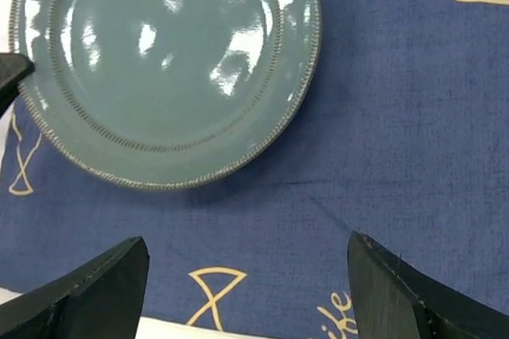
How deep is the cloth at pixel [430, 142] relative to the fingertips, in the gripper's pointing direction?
About 13.5 cm.
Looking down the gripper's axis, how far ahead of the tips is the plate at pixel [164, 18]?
Roughly 22.6 cm ahead of the tips.
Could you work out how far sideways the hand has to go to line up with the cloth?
Looks like 11.6 cm right.
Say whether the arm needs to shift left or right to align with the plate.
Left.
